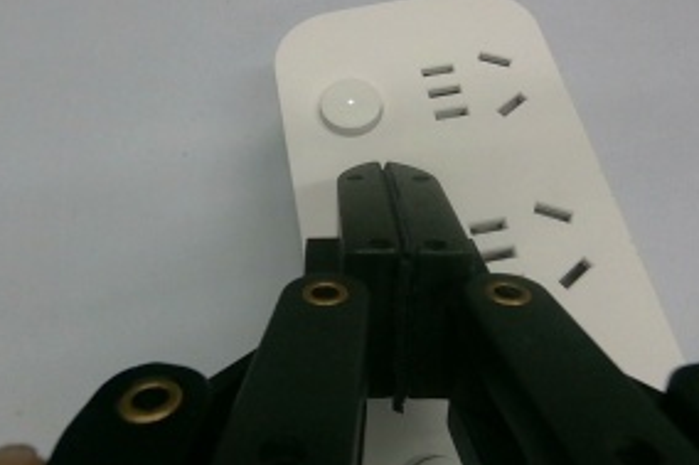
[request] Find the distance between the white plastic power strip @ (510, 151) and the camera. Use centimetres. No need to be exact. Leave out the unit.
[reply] 12
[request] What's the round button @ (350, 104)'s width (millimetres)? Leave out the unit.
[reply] 14
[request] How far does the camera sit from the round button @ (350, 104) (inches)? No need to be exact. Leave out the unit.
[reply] 5
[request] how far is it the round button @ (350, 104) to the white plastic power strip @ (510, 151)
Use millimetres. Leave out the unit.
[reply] 38
